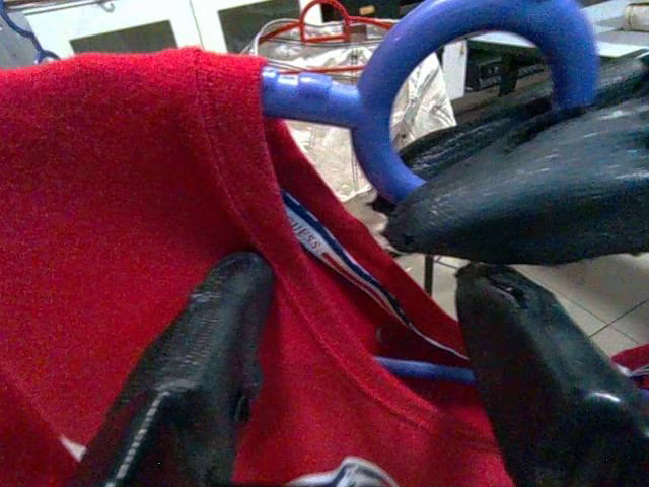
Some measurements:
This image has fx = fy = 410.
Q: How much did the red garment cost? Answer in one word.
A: Unknown
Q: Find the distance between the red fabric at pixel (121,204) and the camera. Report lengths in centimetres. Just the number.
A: 9.1
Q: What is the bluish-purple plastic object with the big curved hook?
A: It is a clothes hanger.
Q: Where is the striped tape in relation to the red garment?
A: The striped tape is on the inside of the red garment's neckline.
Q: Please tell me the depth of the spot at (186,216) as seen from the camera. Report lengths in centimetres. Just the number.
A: 9.4
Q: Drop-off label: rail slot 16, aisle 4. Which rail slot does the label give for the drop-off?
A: The label gives rail slot 16.
